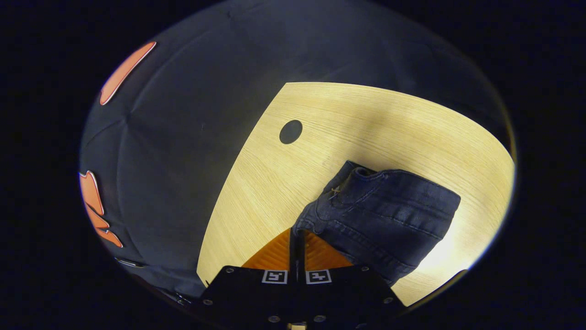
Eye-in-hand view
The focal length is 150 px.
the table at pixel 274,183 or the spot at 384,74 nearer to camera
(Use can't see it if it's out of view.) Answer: The table at pixel 274,183.
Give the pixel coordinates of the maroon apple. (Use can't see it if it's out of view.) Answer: can't see it
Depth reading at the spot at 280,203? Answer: 249mm.
